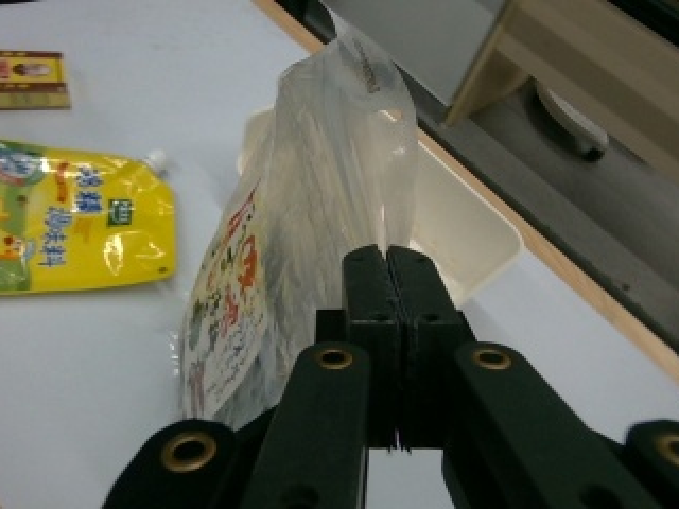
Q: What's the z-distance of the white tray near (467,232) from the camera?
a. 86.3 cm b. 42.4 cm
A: b
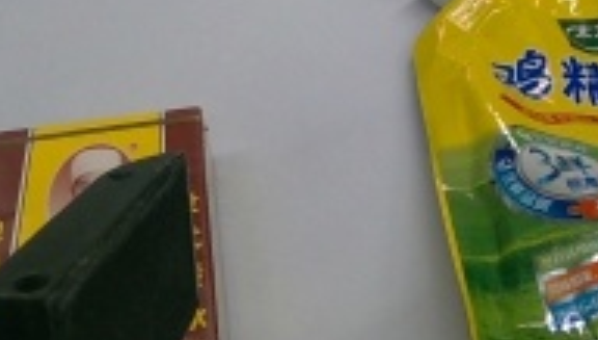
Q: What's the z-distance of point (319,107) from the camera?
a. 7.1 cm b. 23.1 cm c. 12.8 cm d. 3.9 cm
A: b
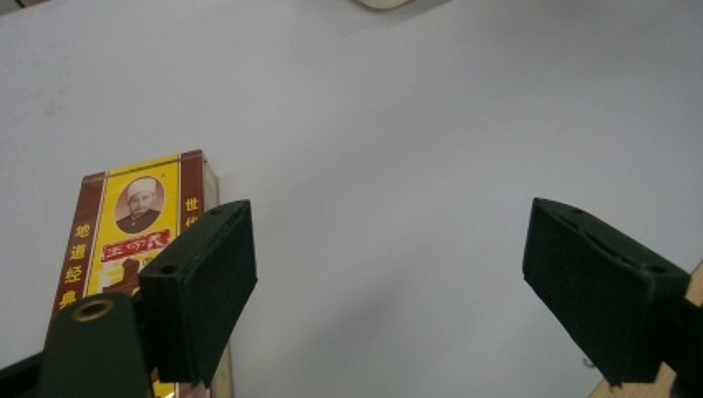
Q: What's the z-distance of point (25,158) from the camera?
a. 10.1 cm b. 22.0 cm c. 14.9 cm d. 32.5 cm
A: b
